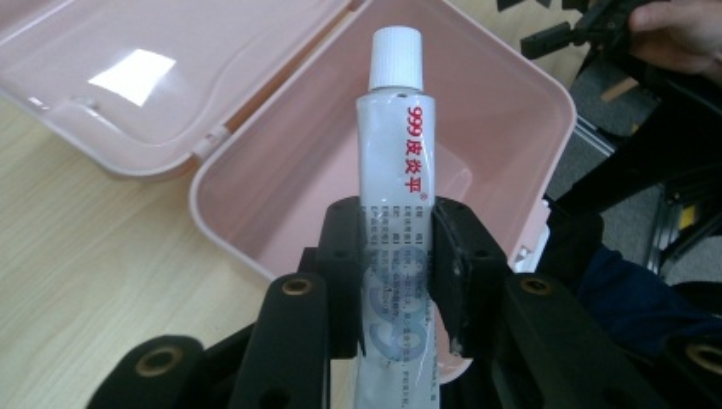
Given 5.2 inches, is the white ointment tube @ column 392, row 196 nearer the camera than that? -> Yes.
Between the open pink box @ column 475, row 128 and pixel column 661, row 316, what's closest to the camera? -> The open pink box @ column 475, row 128.
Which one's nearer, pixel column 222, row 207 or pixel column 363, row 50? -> Pixel column 222, row 207.
